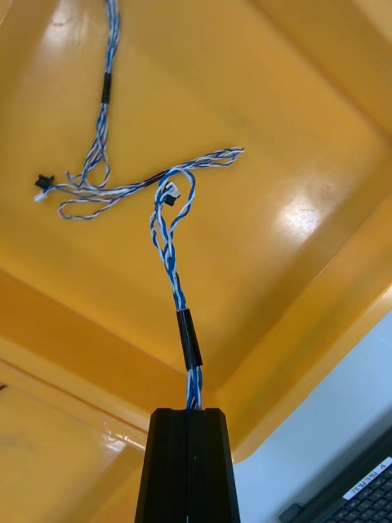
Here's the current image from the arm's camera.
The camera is 26.0 centimeters above the work surface.
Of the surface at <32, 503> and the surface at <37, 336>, the surface at <32, 503> is lower.
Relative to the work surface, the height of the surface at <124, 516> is 2.5 centimeters.
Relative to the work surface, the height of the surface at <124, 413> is 6.5 centimeters.
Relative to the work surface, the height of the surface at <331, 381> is 0.0 centimeters.
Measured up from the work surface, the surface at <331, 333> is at 5.7 centimeters.
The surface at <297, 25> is 2.0 centimeters above the work surface.
